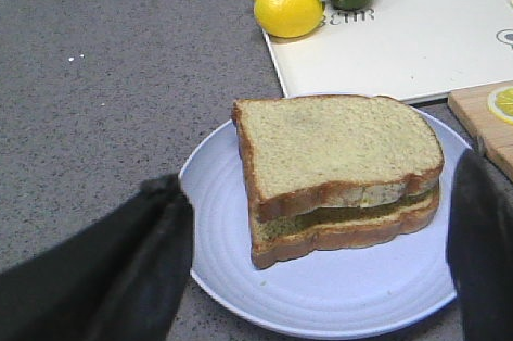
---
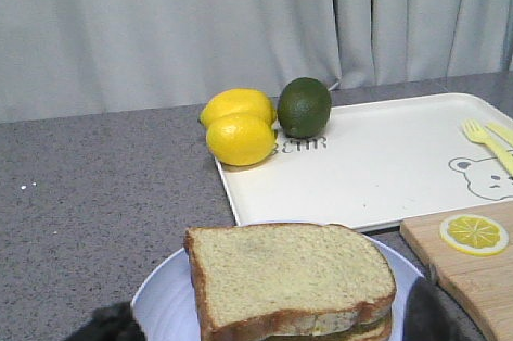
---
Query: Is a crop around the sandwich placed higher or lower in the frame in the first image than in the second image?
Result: higher
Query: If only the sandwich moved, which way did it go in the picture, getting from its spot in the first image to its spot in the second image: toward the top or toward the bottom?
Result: toward the bottom
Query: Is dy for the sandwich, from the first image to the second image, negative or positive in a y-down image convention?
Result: positive
